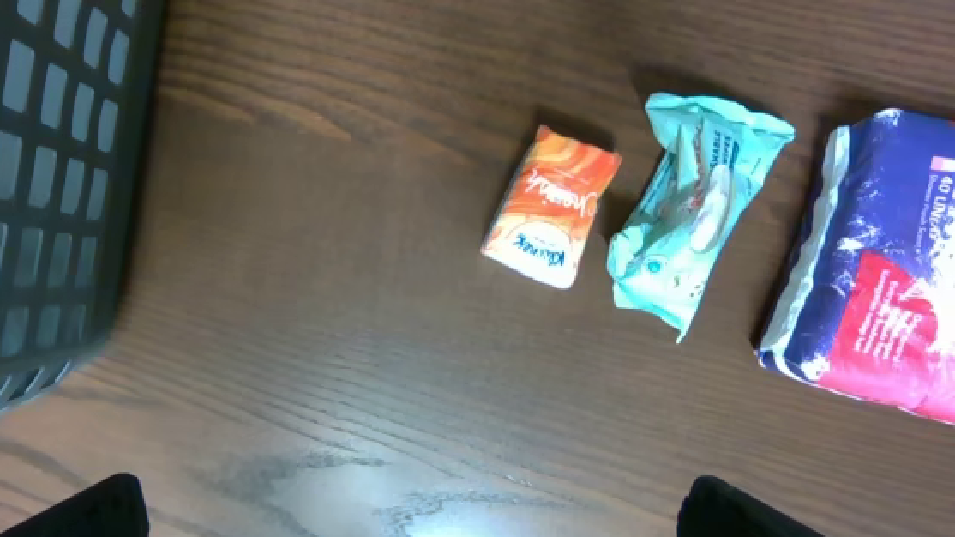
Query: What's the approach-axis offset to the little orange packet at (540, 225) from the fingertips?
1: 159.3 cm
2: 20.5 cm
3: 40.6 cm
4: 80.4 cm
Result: 2
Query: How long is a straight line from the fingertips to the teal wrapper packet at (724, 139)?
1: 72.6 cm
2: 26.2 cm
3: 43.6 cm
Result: 2
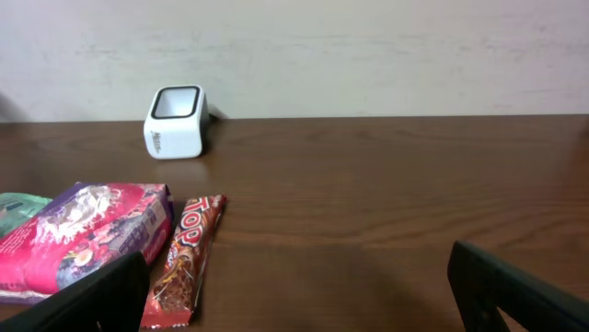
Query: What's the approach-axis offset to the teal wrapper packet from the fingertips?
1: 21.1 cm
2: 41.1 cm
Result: 1
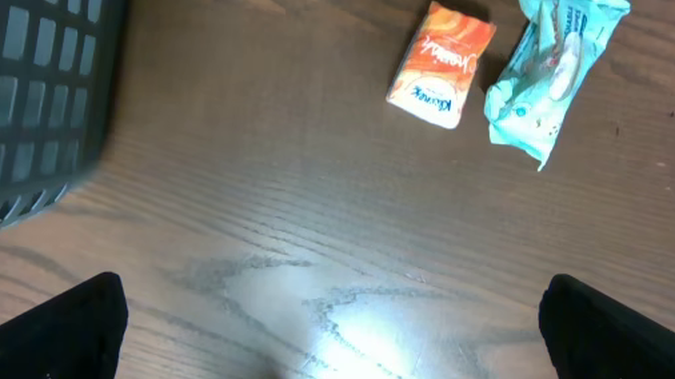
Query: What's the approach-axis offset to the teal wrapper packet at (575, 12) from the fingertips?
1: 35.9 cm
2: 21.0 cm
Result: 2
